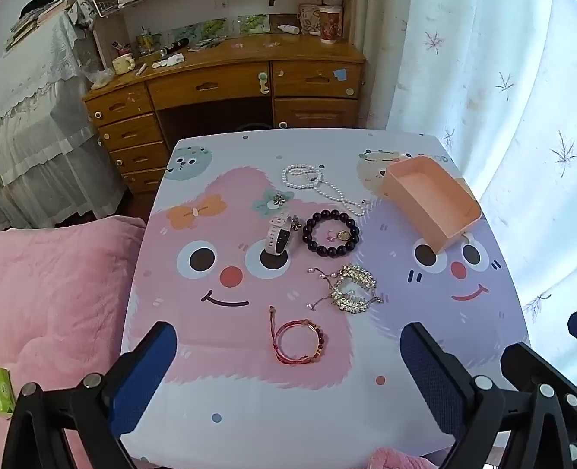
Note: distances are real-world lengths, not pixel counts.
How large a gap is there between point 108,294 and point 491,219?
87.1 centimetres

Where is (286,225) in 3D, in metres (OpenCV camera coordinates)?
(-0.004, -0.014, 0.430)

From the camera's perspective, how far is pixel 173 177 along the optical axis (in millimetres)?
511

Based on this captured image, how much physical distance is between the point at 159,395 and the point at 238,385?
11.4 cm

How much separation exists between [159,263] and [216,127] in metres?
0.890

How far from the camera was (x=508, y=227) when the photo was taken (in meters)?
0.370

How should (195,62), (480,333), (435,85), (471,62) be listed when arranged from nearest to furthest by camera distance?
(480,333) → (471,62) → (435,85) → (195,62)

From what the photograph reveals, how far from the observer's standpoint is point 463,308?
337 millimetres

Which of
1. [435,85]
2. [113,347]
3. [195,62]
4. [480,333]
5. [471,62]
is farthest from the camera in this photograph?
[195,62]

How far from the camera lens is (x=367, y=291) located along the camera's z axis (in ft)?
1.187

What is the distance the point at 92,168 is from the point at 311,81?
111.1 centimetres

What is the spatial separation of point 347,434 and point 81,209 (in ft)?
5.374

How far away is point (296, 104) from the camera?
3.131ft

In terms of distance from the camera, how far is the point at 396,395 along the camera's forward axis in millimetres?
276

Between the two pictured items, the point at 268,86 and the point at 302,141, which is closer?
the point at 302,141

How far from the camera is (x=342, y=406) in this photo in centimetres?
27.3

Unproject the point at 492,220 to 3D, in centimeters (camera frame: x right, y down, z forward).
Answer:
(40.8, -3.5, 41.7)

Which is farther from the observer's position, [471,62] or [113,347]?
[113,347]

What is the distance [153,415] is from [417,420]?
35.1 centimetres

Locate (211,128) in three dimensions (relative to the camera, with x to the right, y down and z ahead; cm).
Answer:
(-35.0, -48.7, 111.5)

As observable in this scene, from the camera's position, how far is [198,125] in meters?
1.123

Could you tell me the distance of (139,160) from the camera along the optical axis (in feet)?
3.677

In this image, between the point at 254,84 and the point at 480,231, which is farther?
the point at 254,84
